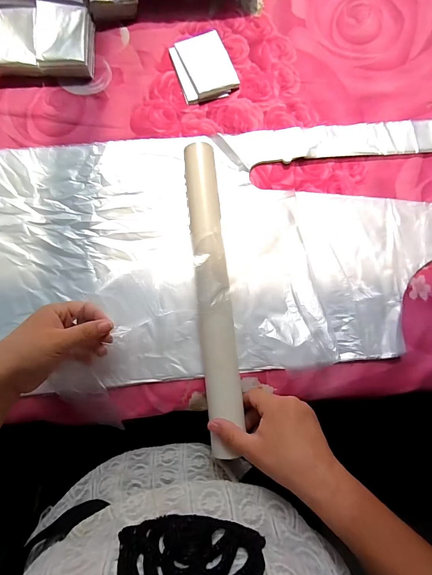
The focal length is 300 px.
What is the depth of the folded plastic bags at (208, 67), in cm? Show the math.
Opposite edges: (193, 37), (216, 99)
Actual size: about 9.2 cm
Size in pixels = sqrt((216 - 193)^2 + (99 - 37)^2) = 66 px
Distance = focal length * actual size / size in pixels = 300 * 9.2 / 66 = 41.8 cm
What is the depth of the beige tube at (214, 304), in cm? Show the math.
Opposite edges: (194, 142), (226, 420)
Actual size: about 31.7 cm
Size in pixels = sqrt((226 - 194)^2 + (420 - 142)^2) = 280 px
Distance = focal length * actual size / size in pixels = 300 * 31.7 / 280 = 34.0 cm
